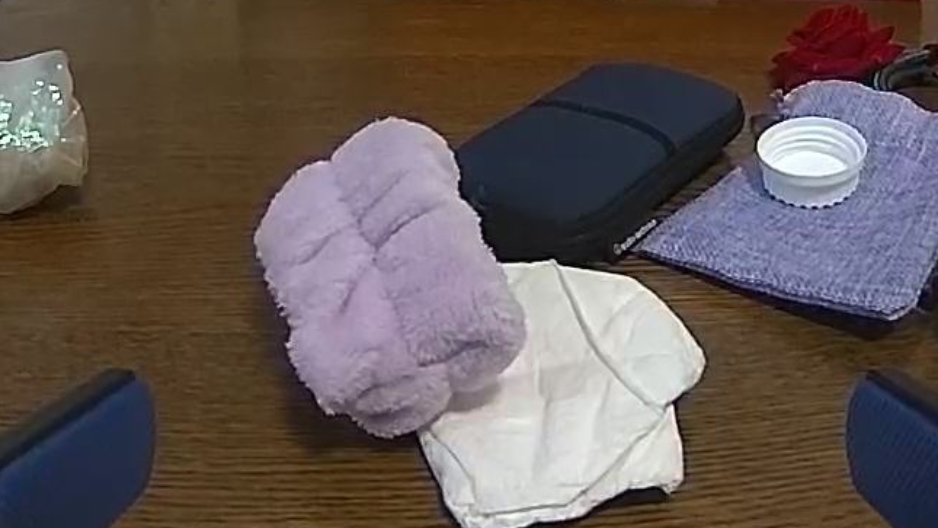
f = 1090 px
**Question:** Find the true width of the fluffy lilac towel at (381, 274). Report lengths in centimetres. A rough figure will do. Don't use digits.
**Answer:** five centimetres

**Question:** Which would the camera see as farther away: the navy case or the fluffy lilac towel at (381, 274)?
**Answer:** the navy case

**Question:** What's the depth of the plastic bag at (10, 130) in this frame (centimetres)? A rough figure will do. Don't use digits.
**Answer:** thirty-five centimetres

